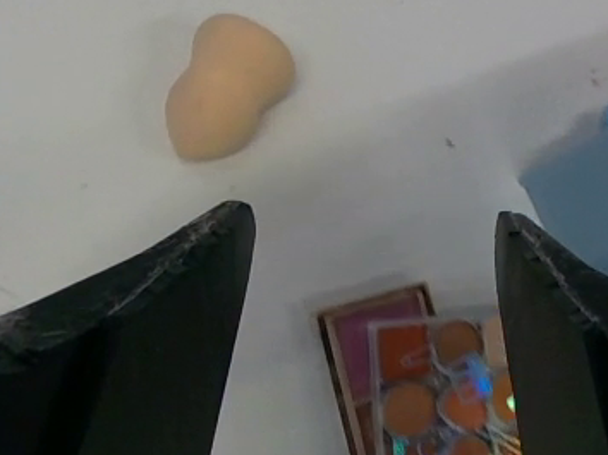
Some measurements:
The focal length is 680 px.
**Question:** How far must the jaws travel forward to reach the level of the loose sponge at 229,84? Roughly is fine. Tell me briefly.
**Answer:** Approximately 85 millimetres.

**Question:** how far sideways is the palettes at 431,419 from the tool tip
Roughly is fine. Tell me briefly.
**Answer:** Roughly 19 millimetres right for the palettes at 431,419.

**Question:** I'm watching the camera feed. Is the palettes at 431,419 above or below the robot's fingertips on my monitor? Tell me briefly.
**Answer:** In the photo, the palettes at 431,419 is below the robot's fingertips.

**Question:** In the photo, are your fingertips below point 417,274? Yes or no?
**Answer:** No.

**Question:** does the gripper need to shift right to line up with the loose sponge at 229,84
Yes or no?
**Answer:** no

